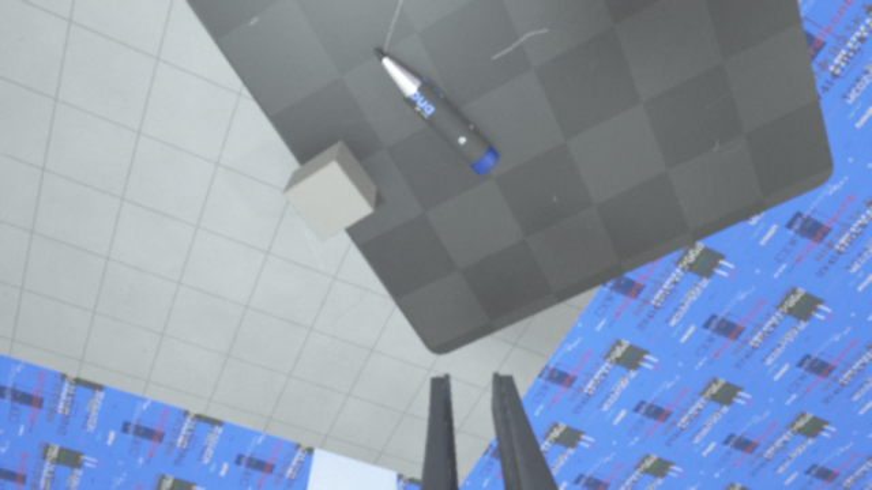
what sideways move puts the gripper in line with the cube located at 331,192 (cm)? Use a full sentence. Lining my fingers up with the cube located at 331,192 takes a sideways move of 6.2 centimeters to the left.
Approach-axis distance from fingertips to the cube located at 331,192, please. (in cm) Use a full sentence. The axial distance from the jaws to the cube located at 331,192 is 21.7 centimeters.
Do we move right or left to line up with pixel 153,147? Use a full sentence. Horizontally, pixel 153,147 is offset from the gripper to the left.
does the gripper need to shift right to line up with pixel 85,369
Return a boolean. False
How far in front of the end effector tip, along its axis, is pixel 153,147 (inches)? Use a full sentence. To be level with pixel 153,147, the gripper must still advance 10.0 inches.
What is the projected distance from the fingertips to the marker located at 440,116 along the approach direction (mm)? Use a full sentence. In the gripper's forward direction, the gap from the tips to the marker located at 440,116 measures 236 millimeters.
